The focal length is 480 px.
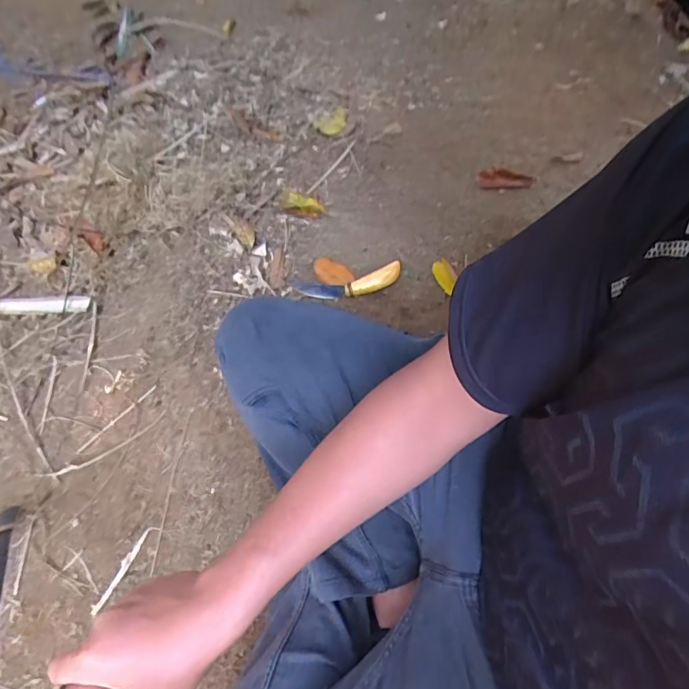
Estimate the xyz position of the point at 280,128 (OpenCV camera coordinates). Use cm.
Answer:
(-15.5, -52.4, 117.1)

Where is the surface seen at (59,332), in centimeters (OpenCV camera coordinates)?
(-51.1, -2.2, 86.7)

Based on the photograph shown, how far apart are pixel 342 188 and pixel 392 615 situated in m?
0.84

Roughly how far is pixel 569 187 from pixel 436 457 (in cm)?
88.5

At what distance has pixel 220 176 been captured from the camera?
989 mm

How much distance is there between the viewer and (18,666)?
65.8cm

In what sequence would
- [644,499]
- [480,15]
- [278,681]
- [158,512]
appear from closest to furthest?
[644,499], [278,681], [158,512], [480,15]

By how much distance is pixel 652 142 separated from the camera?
218mm

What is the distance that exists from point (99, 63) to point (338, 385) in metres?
1.20

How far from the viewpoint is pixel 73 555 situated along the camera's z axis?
2.352 feet

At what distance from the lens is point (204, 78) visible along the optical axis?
121.0 centimetres

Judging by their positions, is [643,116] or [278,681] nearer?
[278,681]

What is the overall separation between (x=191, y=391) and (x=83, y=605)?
0.35 meters

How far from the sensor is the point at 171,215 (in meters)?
0.94

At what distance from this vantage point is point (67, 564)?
713mm

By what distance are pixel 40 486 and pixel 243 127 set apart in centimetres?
89.9

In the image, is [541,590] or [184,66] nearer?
[541,590]

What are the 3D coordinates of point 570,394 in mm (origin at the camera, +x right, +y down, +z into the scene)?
(130, 29, 277)

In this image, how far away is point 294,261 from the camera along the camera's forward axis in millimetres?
961

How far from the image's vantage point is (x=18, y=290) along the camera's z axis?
0.90 meters

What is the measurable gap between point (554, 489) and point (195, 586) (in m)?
0.27

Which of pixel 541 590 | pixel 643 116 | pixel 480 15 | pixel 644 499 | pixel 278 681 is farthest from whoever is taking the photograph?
pixel 480 15

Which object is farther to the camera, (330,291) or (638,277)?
(330,291)
